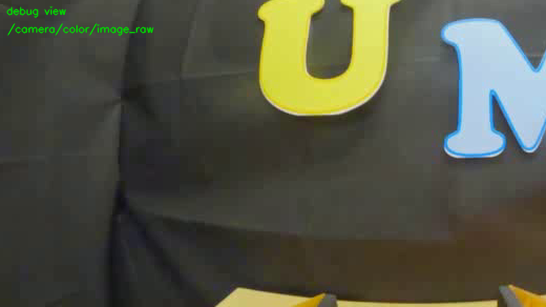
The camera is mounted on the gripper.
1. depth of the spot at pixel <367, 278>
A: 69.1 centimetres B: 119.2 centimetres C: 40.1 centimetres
A
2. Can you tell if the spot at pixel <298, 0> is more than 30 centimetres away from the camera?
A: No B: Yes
B
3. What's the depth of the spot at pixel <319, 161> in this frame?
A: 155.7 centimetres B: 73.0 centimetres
B
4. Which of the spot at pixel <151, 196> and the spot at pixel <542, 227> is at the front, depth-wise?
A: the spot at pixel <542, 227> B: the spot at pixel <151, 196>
A
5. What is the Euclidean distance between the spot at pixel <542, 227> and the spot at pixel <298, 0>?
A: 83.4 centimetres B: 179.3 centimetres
A
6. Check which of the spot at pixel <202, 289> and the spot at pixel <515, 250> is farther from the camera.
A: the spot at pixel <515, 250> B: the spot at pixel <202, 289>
B
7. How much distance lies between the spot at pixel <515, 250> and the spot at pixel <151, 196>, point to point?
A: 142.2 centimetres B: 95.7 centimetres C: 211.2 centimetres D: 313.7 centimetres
B
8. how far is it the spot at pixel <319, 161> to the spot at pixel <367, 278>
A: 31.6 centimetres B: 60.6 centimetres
A
